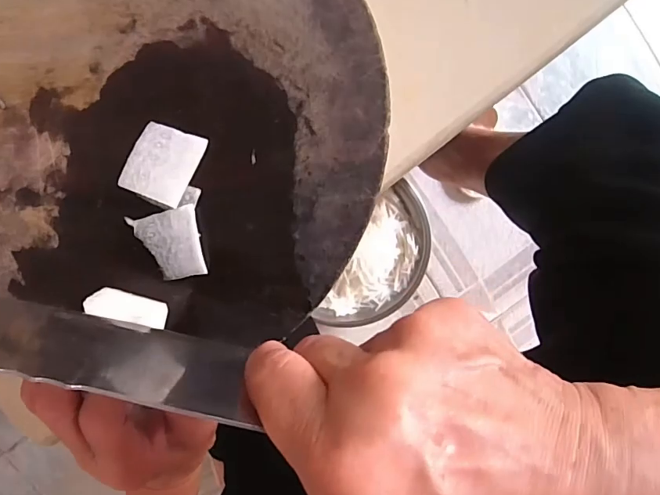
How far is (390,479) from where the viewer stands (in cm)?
10.3

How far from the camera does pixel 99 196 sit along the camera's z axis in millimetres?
217

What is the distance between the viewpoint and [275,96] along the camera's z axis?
0.21 meters

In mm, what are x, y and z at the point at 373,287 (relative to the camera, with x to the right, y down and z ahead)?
(62, 54, 677)

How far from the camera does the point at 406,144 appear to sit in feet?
0.83

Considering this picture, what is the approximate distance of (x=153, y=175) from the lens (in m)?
0.21

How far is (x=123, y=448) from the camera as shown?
17.8 cm

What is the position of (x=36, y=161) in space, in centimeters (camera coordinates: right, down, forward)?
(-14.6, -5.1, 21.4)

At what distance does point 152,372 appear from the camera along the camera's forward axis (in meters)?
0.22

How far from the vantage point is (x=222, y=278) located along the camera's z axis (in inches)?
8.87

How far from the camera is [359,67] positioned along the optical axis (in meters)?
0.21

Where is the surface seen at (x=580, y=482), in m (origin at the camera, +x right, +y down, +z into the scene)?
(0.074, 0.057, 0.109)
